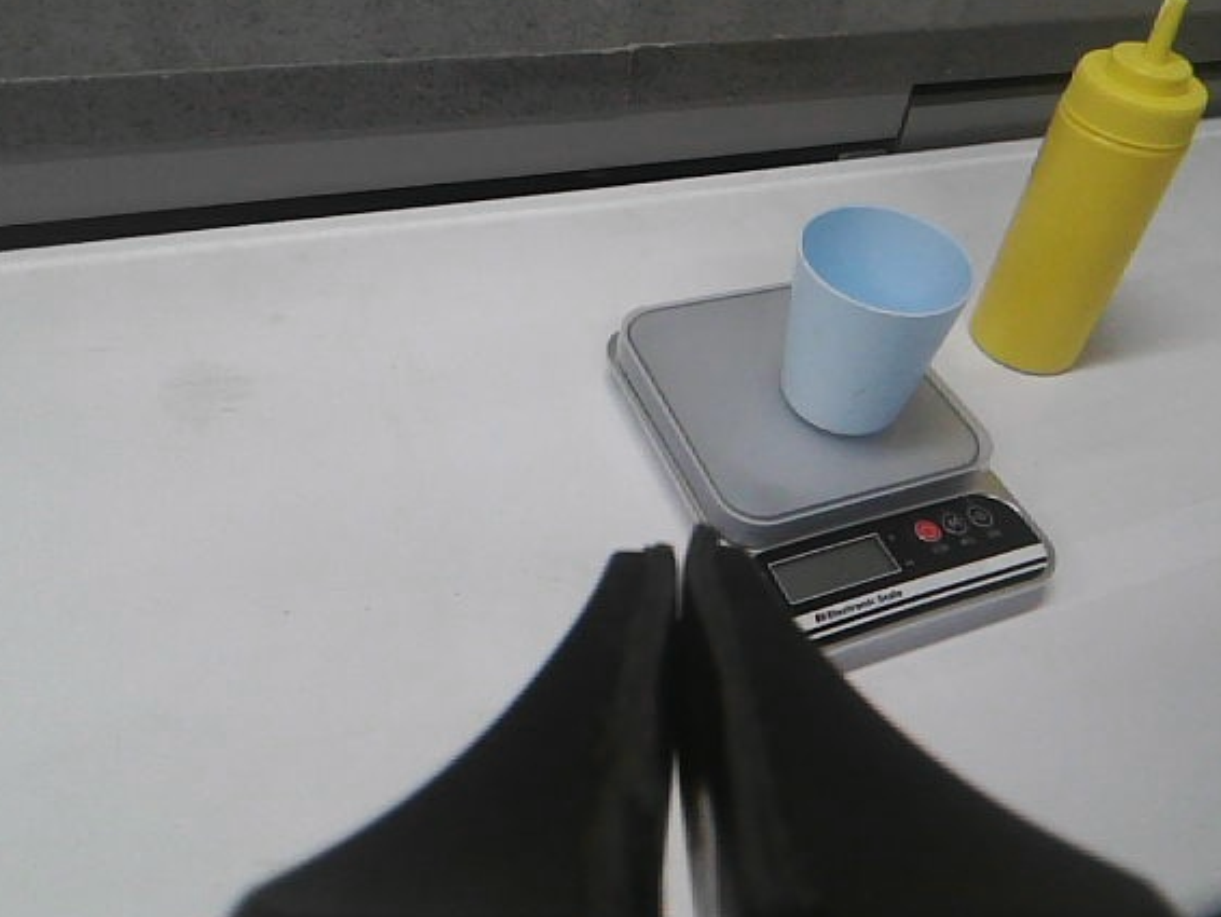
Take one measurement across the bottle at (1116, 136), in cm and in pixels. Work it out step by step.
True size ≈ 20.1 cm
Edge pixels: (1004, 363), (1185, 0)
Apparent size = √((1185 - 1004)² + (363 - 0)²) = 406 px
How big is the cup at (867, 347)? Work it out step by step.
True size ≈ 10.0 cm
Edge pixels: (849, 434), (897, 212)
Apparent size = √((897 - 849)² + (434 - 212)²) = 227 px
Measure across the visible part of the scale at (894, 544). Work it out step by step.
True size ≈ 20.6 cm
Edge pixels: (684, 302), (980, 622)
Apparent size = √((980 - 684)² + (622 - 302)²) = 436 px
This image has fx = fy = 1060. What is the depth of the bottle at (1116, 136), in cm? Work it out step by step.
Depth = focal length · true size / apparent size = 1060 · 20.1 / 406 = 52.5 cm
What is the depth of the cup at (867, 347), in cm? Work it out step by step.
Depth = focal length · true size / apparent size = 1060 · 10.0 / 227 = 46.7 cm
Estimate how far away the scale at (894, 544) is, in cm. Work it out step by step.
Depth = focal length · true size / apparent size = 1060 · 20.6 / 436 = 50.1 cm
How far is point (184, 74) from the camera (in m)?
0.523
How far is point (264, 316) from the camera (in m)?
0.543
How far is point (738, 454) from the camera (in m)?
0.466
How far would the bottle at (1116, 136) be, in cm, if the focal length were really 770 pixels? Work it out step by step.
Depth = focal length · true size / apparent size = 770 · 20.1 / 406 = 38.1 cm
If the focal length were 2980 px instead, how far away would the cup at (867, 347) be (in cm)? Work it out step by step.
Depth = focal length · true size / apparent size = 2980 · 10.0 / 227 = 131.3 cm
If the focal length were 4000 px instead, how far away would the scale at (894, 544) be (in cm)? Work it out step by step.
Depth = focal length · true size / apparent size = 4000 · 20.6 / 436 = 189.0 cm
